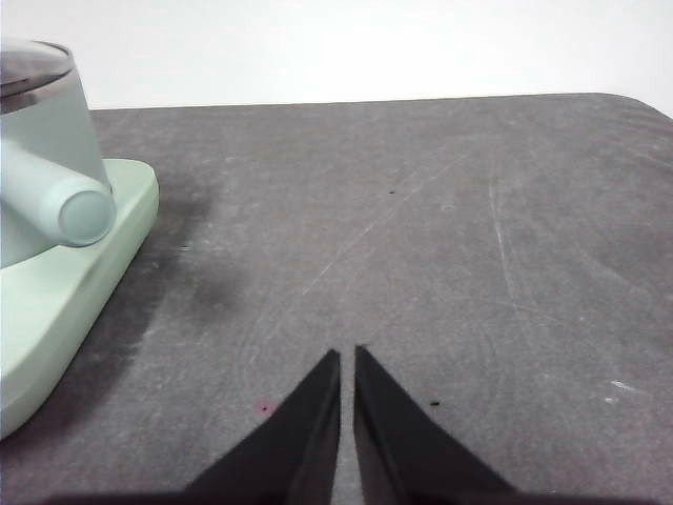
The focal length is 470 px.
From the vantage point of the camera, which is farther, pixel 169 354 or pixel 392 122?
pixel 392 122

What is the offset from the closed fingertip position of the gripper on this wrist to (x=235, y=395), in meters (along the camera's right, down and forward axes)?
(-0.060, 0.048, 0.134)

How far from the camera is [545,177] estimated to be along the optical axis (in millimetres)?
469

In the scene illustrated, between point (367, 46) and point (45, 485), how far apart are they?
604 millimetres

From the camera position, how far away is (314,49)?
64.9 centimetres

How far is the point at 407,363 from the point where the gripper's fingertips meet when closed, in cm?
15.8

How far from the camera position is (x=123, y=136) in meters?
0.588

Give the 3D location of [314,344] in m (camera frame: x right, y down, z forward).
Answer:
(-0.018, 0.057, 0.287)

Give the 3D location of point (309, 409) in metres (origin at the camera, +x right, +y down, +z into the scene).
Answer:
(-0.007, 0.030, 0.089)

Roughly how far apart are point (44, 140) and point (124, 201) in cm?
7.4

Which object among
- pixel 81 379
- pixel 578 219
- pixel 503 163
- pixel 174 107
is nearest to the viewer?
pixel 81 379

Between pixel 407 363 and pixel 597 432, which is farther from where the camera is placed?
pixel 407 363

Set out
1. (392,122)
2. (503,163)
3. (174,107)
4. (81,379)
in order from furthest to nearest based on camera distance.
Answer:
(174,107)
(392,122)
(503,163)
(81,379)

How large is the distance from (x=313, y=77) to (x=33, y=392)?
1.825 ft

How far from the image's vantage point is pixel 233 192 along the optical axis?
457 millimetres

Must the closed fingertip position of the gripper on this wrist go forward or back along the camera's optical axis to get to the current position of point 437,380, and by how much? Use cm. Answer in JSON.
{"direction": "forward", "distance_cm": 13.9}

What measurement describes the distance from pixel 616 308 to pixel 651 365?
0.049 meters

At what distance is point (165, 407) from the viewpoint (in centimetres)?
25.1

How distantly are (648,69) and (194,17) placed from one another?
0.630 metres

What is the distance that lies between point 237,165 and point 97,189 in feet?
1.018

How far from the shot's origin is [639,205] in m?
0.419

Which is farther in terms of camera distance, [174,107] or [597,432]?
[174,107]

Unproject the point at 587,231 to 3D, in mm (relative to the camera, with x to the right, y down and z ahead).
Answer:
(196, -15, 386)

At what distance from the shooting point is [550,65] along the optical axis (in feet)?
2.191

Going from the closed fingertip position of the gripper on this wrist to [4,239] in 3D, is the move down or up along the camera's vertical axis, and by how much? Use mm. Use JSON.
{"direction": "up", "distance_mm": 36}

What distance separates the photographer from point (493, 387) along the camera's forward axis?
258 mm

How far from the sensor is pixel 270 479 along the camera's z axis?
69 millimetres
